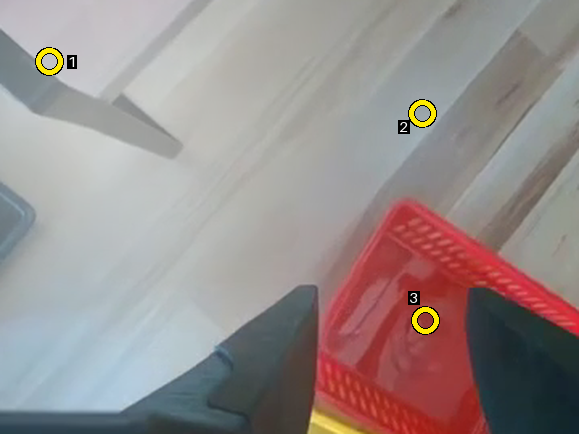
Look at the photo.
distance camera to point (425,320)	12.8 in.
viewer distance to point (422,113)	13.1 in.
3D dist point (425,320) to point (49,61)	9.9 in.
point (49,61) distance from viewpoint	6.8 in.
